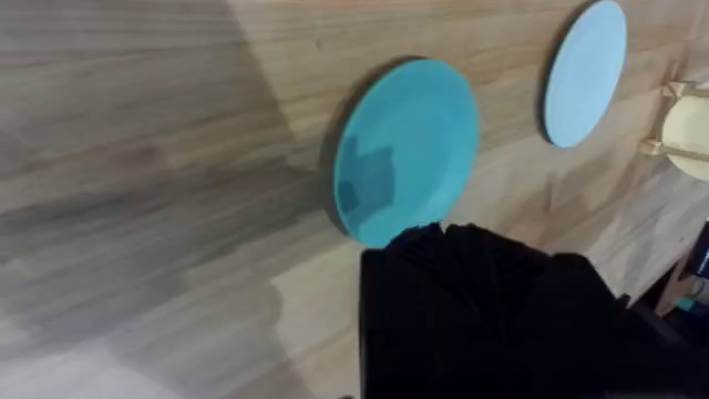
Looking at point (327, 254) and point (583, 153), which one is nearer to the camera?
point (327, 254)

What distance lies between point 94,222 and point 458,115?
0.203 metres

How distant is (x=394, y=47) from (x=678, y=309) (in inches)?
106.20

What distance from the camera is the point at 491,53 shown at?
0.261 meters

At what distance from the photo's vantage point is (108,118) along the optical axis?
14.7 centimetres

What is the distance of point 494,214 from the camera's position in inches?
13.34

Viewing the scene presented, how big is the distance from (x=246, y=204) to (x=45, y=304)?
87 mm

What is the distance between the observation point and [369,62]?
207 millimetres

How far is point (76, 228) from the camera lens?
0.505ft

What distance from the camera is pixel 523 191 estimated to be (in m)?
0.353

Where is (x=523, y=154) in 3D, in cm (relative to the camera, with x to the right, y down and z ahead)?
(14.1, -4.0, 33.0)

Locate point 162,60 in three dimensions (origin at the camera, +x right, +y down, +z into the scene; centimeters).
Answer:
(-7.1, -5.3, 15.1)

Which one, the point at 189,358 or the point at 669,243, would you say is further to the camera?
the point at 669,243

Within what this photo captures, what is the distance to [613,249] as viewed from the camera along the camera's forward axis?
0.577m

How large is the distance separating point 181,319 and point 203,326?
1.3 centimetres

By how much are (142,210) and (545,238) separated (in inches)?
15.19

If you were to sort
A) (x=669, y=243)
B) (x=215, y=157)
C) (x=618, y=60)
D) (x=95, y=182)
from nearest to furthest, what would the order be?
1. (x=95, y=182)
2. (x=215, y=157)
3. (x=618, y=60)
4. (x=669, y=243)

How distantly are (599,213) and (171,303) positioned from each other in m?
0.488

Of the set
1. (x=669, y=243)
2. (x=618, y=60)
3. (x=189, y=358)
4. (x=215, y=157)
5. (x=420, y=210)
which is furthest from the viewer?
(x=669, y=243)

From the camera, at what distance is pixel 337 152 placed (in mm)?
207

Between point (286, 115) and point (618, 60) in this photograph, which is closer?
point (286, 115)

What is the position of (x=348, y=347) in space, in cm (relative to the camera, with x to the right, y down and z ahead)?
(-0.2, 10.1, 28.4)

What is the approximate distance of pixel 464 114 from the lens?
25.5 cm
